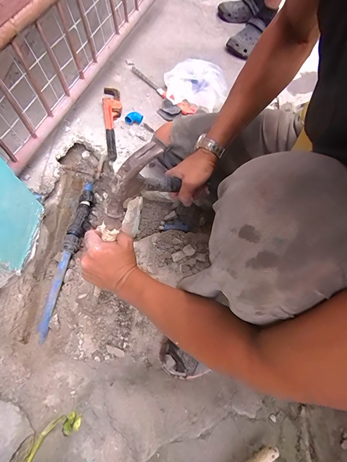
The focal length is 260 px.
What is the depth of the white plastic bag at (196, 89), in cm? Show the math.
Opposite edges: (165, 85), (227, 85)
True size ≈ 20.2 cm
Size in pixels = 227 - 165 = 62 px
Depth = focal length × true size / size in pixels = 260 × 20.2 / 62 = 84.7 cm
